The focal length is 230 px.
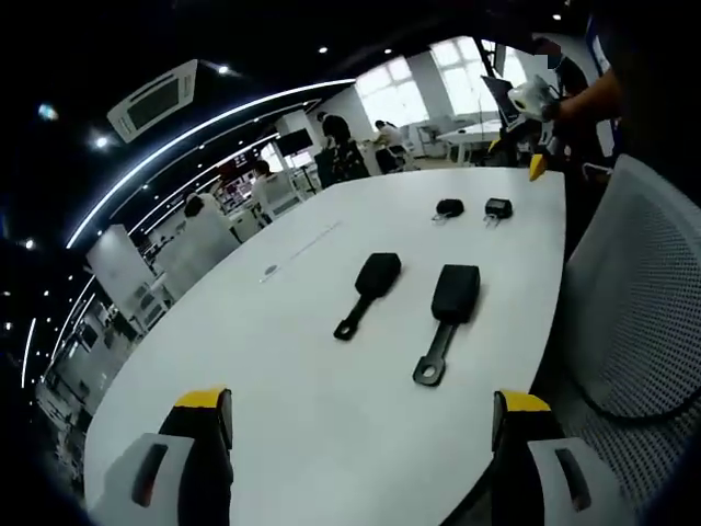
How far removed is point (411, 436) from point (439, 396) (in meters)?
0.05

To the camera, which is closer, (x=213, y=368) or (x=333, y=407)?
(x=333, y=407)

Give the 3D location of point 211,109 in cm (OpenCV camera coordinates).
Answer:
(-291.9, -328.0, 283.6)

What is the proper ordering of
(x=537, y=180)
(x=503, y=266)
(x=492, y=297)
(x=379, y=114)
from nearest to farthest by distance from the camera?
(x=492, y=297) < (x=503, y=266) < (x=537, y=180) < (x=379, y=114)

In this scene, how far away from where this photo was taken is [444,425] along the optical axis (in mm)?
168

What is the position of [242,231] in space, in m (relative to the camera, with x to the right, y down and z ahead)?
(-1.600, -0.630, 2.735)

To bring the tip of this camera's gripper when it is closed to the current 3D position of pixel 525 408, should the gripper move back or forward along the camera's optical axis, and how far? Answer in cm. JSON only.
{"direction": "back", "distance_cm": 4.6}

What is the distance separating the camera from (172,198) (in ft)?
14.33

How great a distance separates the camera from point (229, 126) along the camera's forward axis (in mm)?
3954

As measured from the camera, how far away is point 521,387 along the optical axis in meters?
0.16

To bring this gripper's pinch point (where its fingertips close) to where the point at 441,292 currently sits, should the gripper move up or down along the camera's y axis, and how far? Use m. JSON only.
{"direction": "up", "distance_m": 0.044}

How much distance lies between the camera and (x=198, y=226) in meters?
1.04

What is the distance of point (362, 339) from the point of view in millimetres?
287

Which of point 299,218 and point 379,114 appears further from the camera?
point 379,114

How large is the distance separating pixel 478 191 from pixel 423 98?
4693mm

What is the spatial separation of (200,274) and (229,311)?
838 millimetres

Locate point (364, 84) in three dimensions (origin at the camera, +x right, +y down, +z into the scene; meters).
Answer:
(0.014, -4.657, 4.130)

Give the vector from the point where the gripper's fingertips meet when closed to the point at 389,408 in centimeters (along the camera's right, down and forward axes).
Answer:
(2.2, 6.7, 8.6)

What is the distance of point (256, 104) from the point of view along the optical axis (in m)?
3.72

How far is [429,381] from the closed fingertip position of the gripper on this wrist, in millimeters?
114

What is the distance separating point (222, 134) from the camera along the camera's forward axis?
4.08 meters

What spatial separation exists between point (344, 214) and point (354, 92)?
18.914ft

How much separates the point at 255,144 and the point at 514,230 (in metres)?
6.98

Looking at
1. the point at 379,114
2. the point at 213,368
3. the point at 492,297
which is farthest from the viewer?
the point at 379,114

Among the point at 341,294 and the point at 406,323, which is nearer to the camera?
the point at 406,323

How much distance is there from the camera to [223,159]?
16.461 feet

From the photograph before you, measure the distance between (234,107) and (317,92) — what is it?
92.42 inches
